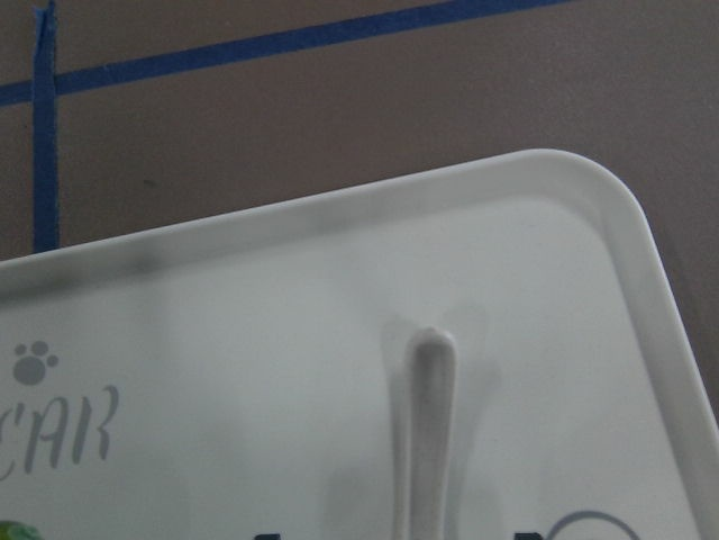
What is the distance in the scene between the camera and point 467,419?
0.170 m

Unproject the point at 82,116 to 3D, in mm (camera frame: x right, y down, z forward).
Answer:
(-110, -62, 207)

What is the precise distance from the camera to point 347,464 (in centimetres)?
16.9

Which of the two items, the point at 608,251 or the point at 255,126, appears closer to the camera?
the point at 608,251

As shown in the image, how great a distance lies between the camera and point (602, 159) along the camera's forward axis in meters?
0.191

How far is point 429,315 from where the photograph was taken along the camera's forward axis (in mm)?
179

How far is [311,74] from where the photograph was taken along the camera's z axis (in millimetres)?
206

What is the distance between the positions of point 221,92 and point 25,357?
0.397 ft

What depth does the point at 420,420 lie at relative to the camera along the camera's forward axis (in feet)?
0.562

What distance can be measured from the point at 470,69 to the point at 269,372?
13.7cm

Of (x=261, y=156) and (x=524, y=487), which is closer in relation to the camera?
(x=524, y=487)

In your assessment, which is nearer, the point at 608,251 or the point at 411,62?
the point at 608,251

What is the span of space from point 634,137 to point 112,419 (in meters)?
0.210

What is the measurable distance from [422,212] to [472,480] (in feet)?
0.300

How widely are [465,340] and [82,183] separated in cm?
15.5

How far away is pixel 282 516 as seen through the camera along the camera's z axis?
0.166m

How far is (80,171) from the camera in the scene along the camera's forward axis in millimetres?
202

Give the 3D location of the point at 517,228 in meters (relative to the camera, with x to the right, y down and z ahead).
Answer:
(0.056, -0.016, 0.185)

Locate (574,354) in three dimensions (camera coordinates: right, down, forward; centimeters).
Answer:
(7.1, 2.7, 17.4)

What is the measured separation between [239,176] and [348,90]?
54 mm

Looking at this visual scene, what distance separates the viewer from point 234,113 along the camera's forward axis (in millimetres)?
204
